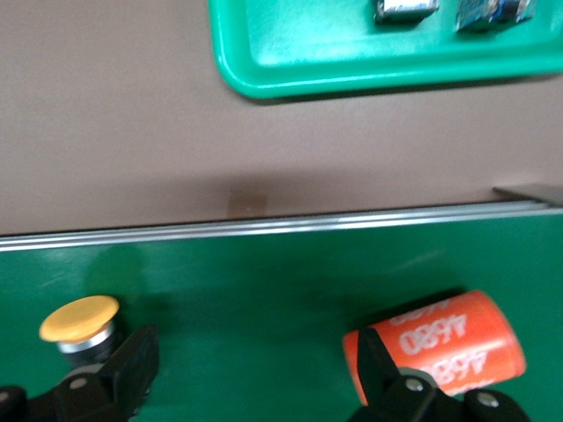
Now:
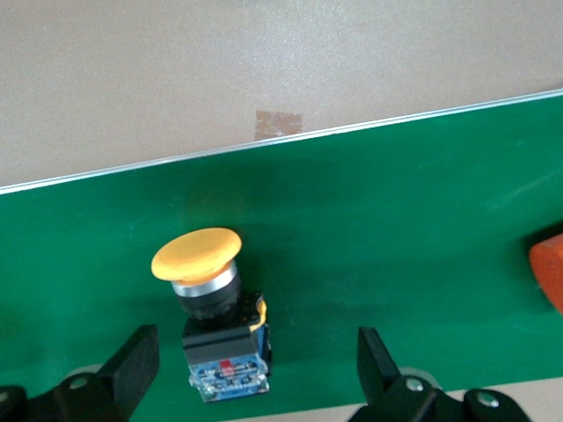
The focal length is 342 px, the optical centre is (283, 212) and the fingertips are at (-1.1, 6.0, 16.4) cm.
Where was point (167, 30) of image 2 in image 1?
[166, 123]
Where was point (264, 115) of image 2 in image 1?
[237, 193]
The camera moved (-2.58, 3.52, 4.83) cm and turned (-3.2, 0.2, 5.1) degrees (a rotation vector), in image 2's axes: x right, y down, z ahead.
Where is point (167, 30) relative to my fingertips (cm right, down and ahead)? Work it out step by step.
Match in image 1: (166, 123)
Lens distortion: small
With the camera's turn undone = (166, 123) rotated by (3.2, -0.2, -5.1) degrees = (154, 113)
Shift in y = 113 - 30 = 83 px
Pixels from centre = 113 - 212 = -99 px
Depth = (focal length * move down - pixels from centre * move ahead) / shift = (342 * 3.52 - (-99) * 4.83) / 83 = (1203.84 - (-478.17)) / 83 = 1682.01 / 83 = 20.3 cm
Right of the camera ~ -7.0 cm
Down from the camera ~ -11.0 cm
Offset = (right, down, depth) - fingertips = (-7.0, -11.0, 20.3) - (-1.1, 6.0, 16.4) = (-5.9, -17.0, 3.9) cm
Between the fingers? no
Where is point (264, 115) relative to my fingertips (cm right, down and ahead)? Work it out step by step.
Match in image 1: (237, 193)
Lens distortion: small
With the camera's turn undone = (237, 193) rotated by (3.2, -0.2, -5.1) degrees = (233, 178)
Shift in y = 178 - 115 = 63 px
Pixels from centre = 178 - 212 = -34 px
Depth = (focal length * move down - pixels from centre * move ahead) / shift = (342 * 3.52 - (-34) * 4.83) / 63 = (1203.84 - (-164.22)) / 63 = 1368.06 / 63 = 21.7 cm
Right of the camera = (x - centre x) * depth / focal length = (264 - 283) * 21.7 / 342 = -1.2 cm
Down from the camera = (y - centre y) * depth / focal length = (115 - 212) * 21.7 / 342 = -6.2 cm
Offset = (right, down, depth) - fingertips = (-1.2, -6.2, 21.7) - (-1.1, 6.0, 16.4) = (-0.1, -12.2, 5.3) cm
Between the fingers? no
